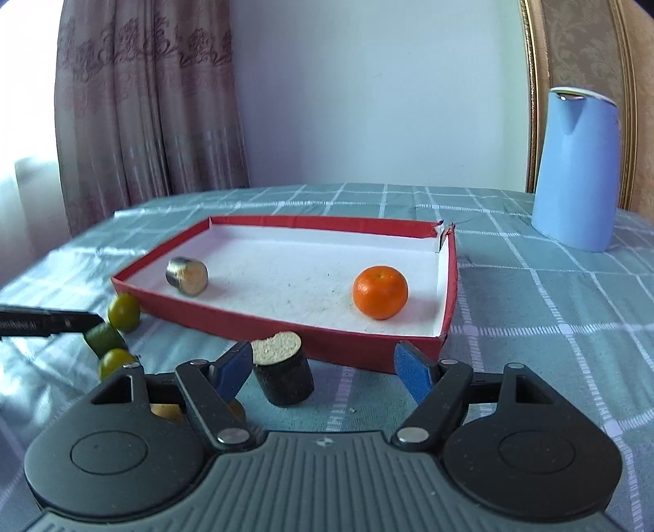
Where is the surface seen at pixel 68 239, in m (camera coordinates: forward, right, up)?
(0.715, -0.811, 0.108)

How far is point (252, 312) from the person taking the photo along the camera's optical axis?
257 millimetres

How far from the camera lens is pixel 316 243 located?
14.54 inches

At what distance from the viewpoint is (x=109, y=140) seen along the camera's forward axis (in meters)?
0.776

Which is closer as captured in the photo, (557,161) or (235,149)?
(557,161)

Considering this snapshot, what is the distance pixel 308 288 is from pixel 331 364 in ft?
0.321

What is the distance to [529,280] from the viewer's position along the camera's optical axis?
0.262 meters

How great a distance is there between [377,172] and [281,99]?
1.719 feet

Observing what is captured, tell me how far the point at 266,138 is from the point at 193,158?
0.343 metres

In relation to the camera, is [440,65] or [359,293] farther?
[440,65]

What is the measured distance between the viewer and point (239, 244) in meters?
0.388

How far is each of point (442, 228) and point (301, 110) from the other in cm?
105.6

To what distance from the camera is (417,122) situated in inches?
37.74

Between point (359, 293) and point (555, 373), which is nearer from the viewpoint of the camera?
point (555, 373)

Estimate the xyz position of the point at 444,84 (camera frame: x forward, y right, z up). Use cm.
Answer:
(84.1, 41.4, 64.8)

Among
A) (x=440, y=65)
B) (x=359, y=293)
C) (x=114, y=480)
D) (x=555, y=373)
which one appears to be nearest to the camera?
(x=114, y=480)

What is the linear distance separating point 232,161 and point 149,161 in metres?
0.495

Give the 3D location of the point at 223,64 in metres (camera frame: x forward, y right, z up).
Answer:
(1.119, -0.467, 0.966)

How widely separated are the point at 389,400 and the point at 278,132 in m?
1.286

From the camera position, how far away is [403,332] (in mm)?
219

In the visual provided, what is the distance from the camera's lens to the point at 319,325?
23.7cm

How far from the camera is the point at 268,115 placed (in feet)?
3.966

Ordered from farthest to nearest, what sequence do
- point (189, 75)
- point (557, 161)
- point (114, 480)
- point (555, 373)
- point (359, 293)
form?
point (189, 75), point (557, 161), point (359, 293), point (555, 373), point (114, 480)
